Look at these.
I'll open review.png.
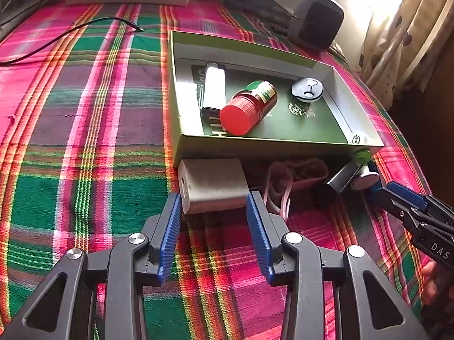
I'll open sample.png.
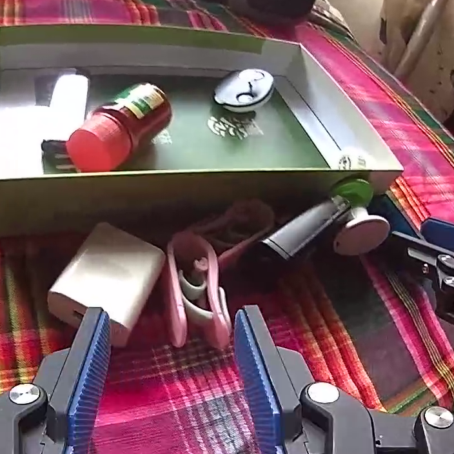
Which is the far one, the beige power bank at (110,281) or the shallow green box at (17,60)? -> The shallow green box
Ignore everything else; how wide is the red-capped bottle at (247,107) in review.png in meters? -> Around 0.030m
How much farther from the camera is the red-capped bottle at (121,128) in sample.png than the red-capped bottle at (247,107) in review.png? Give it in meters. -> 0.025m
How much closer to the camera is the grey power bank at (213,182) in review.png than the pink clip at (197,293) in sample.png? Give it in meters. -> 0.028m
